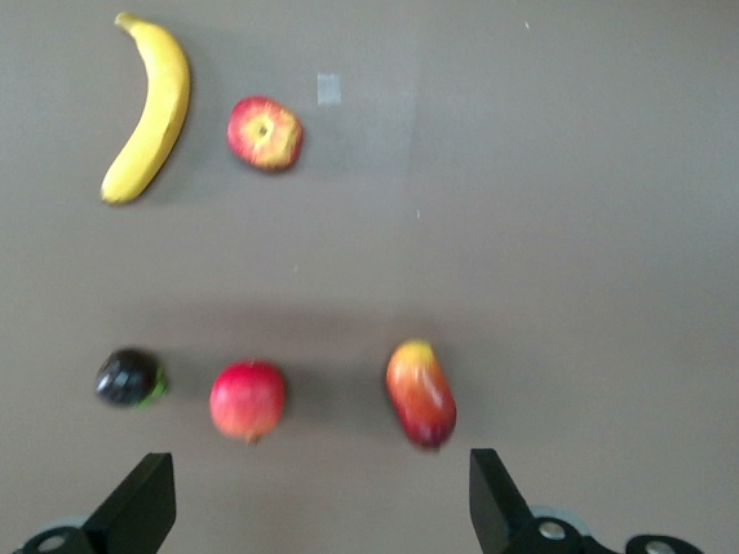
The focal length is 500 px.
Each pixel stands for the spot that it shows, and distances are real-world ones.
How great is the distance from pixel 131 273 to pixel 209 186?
0.427ft

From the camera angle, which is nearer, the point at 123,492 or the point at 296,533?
the point at 123,492

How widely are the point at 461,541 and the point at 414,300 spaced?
307 millimetres

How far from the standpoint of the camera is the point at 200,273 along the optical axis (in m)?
0.54

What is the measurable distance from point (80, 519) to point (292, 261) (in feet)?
1.33

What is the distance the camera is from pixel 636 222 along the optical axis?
21.80 inches

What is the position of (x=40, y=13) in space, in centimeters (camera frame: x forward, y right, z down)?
(49.5, -33.5, -26.9)

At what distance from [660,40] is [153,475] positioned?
61.2 centimetres

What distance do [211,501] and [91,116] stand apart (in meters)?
0.45

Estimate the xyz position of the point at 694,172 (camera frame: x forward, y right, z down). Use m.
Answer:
(0.547, 0.352, -0.114)

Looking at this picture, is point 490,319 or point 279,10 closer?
point 279,10

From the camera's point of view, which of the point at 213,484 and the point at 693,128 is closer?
the point at 693,128

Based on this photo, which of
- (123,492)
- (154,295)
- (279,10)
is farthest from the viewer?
(154,295)

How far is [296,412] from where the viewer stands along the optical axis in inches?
22.63

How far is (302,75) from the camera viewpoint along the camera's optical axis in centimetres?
51.6

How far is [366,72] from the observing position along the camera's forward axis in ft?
1.70

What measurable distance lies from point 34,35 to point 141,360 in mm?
353

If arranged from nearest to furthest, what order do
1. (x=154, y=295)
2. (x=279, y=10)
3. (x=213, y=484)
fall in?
1. (x=279, y=10)
2. (x=154, y=295)
3. (x=213, y=484)

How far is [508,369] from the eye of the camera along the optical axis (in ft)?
1.89

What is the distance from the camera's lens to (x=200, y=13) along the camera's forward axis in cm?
50.2

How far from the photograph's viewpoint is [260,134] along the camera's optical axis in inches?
18.41

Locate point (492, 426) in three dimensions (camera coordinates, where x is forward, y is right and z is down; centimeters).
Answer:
(58.7, 14.3, 17.4)

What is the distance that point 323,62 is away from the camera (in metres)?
0.51
